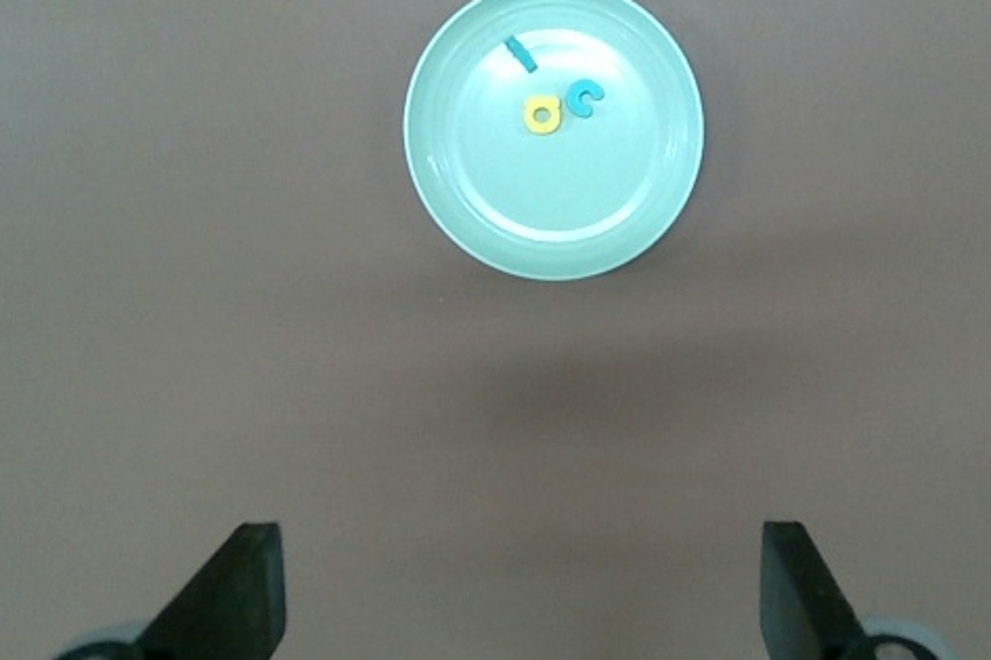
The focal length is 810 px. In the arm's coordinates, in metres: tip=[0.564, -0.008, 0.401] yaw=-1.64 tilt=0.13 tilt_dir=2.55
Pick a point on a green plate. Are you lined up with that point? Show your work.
Green plate: at (554, 124)
Going straight down, the gripper lands at: (599, 206)
Gap right in the image: about -0.030 m
Gap up in the image: about 0.056 m
Image right, in the arm's axes = (cos(yaw), sin(yaw)) = (cos(-1.64), sin(-1.64)) = (-0.069, -0.998)
Image up, in the arm's axes = (-sin(yaw), cos(yaw)) = (0.998, -0.069)
Move = gap right * image right + gap up * image up = -0.030 * (-0.069, -0.998) + 0.056 * (0.998, -0.069) = (0.058, 0.026) m
New position = tip + move = (0.564, -0.008) + (0.058, 0.026) = (0.622, 0.018) m
Length of the move = sqrt(0.058^2 + 0.026^2) = 0.064 m
Lined up (within 0.02 m)? 0.064 >= 0.02, so no
